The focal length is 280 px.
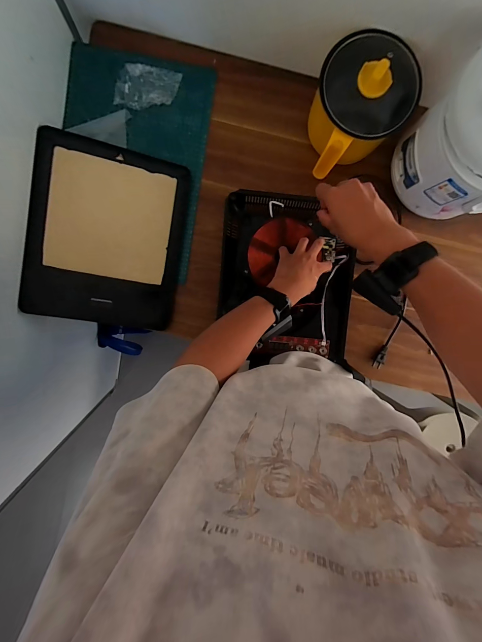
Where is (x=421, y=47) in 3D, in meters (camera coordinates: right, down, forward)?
(0.331, -0.500, 0.520)

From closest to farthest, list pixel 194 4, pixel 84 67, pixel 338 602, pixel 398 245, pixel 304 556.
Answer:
pixel 338 602
pixel 304 556
pixel 398 245
pixel 194 4
pixel 84 67

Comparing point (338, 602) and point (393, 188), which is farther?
point (393, 188)

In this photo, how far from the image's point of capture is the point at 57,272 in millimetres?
587

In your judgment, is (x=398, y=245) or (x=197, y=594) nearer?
(x=197, y=594)

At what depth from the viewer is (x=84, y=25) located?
60.4 cm

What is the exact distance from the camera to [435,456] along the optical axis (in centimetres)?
28.2

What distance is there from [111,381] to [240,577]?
1.38m

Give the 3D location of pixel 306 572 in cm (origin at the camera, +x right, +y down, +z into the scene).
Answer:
(4.0, 15.3, 17.3)

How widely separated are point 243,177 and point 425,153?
34.8 centimetres

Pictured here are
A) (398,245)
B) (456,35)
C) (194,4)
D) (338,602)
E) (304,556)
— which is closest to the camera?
(338,602)

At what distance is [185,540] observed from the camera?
0.19 metres

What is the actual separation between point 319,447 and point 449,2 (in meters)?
0.74

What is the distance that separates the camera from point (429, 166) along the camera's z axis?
495mm

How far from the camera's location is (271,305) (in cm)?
42.8

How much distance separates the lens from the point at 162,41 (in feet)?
1.98

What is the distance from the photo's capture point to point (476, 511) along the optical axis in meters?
0.21

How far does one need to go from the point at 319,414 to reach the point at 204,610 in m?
0.21

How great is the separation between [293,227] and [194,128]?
0.31 m

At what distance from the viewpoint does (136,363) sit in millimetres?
1428

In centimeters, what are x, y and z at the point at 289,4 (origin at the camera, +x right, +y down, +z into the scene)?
(9.5, -61.8, 55.4)

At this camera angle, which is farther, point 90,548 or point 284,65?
point 284,65

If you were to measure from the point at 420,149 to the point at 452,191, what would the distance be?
0.307ft
